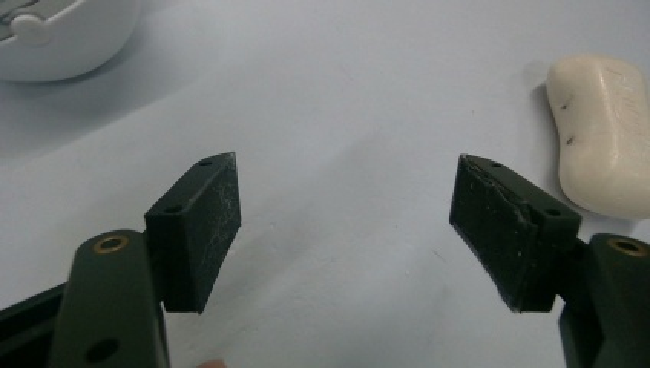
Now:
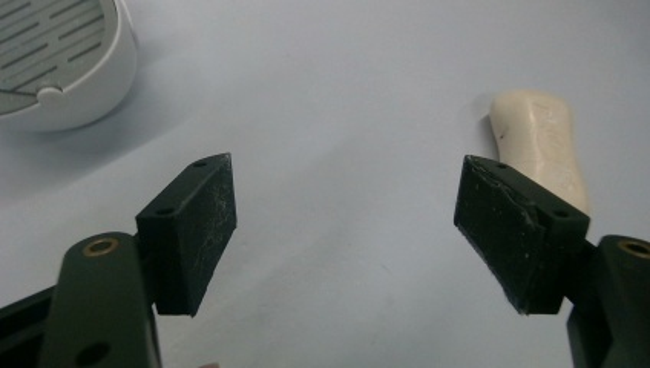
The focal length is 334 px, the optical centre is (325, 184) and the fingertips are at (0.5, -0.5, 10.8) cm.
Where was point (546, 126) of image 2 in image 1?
[621, 93]
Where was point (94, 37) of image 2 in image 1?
out of view
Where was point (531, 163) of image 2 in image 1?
[607, 135]
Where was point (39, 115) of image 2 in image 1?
[16, 54]
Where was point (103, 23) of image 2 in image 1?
out of view
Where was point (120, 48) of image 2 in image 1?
out of view
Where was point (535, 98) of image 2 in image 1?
[606, 63]
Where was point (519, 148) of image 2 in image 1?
[588, 119]
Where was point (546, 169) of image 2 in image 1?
[626, 142]
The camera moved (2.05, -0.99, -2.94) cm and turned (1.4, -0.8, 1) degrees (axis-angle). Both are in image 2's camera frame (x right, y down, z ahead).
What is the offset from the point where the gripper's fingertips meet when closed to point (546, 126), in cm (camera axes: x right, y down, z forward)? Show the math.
Match in image 1: (621, 93)
Lens distortion: small
With the camera's turn undone = (621, 93) rotated by (-1.4, 0.8, -1) degrees = (626, 95)
Parallax in x = 626 - 546 = 80 px
Pixels from centre = 626 - 325 = 301 px
Depth = (focal length * move right - pixels from centre * move ahead) / parallax = (334 * 2.05 - 301 * (-2.94)) / 80 = (684.7 - (-884.94)) / 80 = 1569.64 / 80 = 19.6 cm
Right of the camera = (x - centre x) * depth / focal length = (546 - 325) * 19.6 / 334 = 13.0 cm
Down from the camera = (y - centre y) * depth / focal length = (126 - 184) * 19.6 / 334 = -3.4 cm
From the fingertips = (right, down, depth) - fingertips = (13.0, -3.4, 19.6) - (0.5, -0.5, 10.8) = (12.5, -2.9, 8.8) cm
Between the fingers? no
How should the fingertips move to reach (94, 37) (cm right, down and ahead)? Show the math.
Match in image 1: out of view, so can't triangulate
Depth by eye ~ 16.7 cm
Right of the camera ~ -11.7 cm
Down from the camera ~ -7.4 cm
From the fingertips = (right, down, depth) - fingertips = (-11.7, -7.4, 16.7) - (0.5, -0.5, 10.8) = (-12.2, -6.9, 5.9) cm
Between the fingers? no
